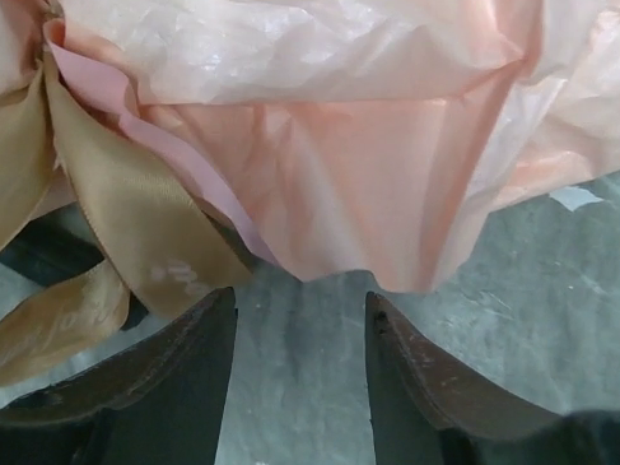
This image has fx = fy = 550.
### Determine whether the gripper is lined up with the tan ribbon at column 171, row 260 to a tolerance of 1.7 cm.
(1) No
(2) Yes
(1)

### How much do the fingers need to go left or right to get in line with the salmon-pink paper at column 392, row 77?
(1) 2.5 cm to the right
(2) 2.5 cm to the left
(1)

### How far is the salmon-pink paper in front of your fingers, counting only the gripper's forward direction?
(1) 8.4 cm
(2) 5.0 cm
(2)

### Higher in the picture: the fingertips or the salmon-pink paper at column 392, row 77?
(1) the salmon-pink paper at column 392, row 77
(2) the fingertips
(1)

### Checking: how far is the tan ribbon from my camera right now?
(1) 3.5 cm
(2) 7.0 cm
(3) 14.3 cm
(3)

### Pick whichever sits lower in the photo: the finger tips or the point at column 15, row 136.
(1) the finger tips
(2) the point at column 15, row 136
(1)

